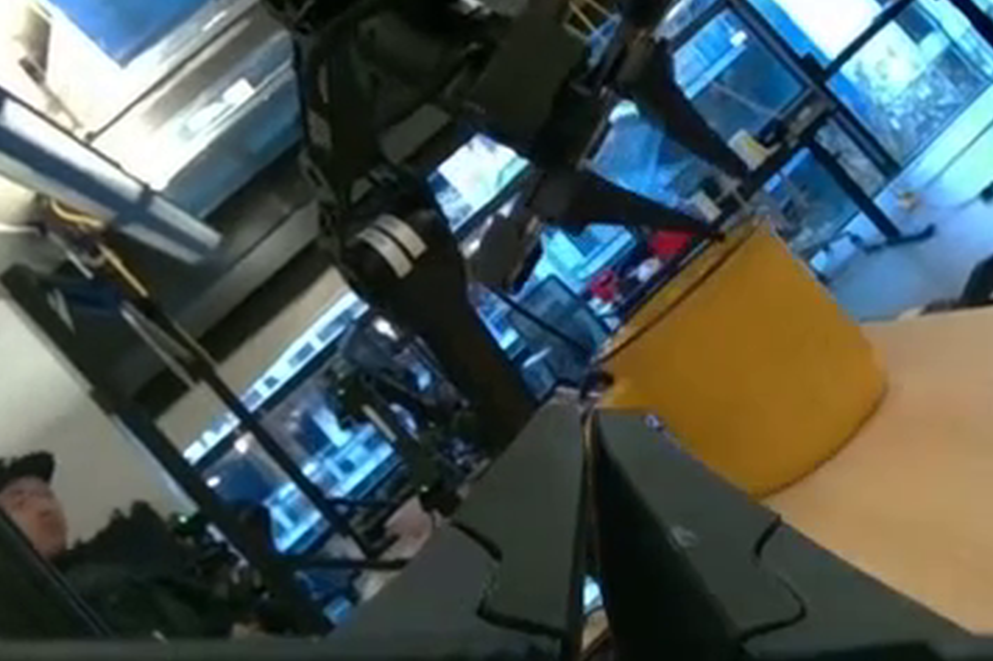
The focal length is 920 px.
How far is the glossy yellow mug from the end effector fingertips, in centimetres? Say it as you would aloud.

Thirty centimetres.

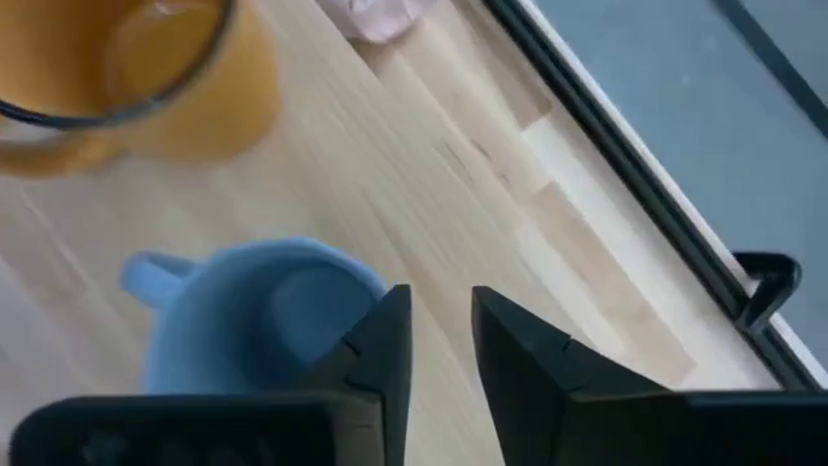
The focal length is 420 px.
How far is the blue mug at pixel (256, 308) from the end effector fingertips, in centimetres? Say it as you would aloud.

Fourteen centimetres.

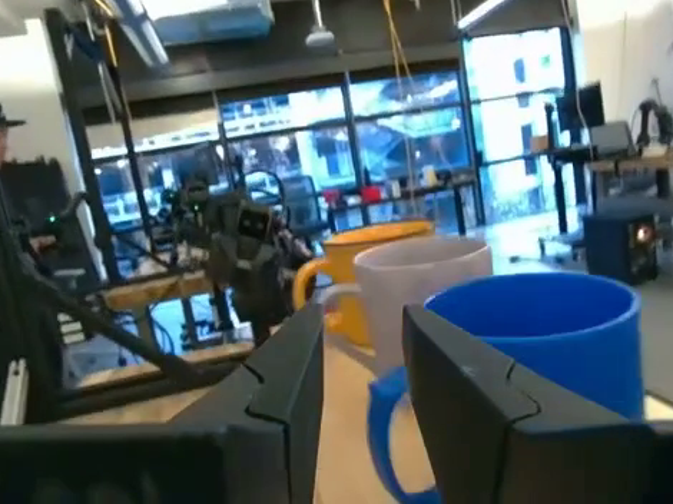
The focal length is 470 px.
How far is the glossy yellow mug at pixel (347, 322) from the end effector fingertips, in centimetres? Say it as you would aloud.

Thirty-one centimetres.

